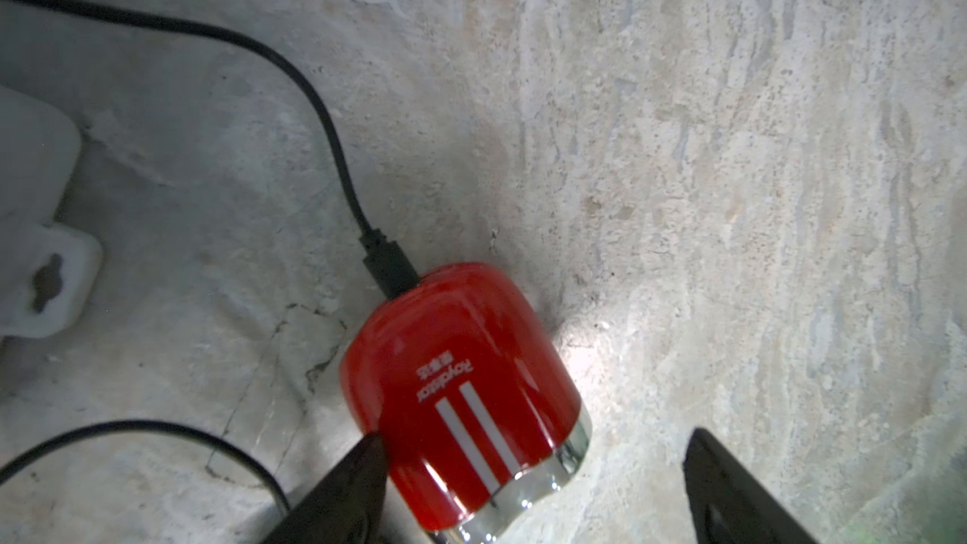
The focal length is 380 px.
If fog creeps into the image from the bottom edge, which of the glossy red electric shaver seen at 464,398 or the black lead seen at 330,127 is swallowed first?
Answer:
the glossy red electric shaver
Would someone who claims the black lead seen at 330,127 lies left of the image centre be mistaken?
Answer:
no
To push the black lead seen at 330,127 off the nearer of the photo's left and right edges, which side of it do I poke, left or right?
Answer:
right
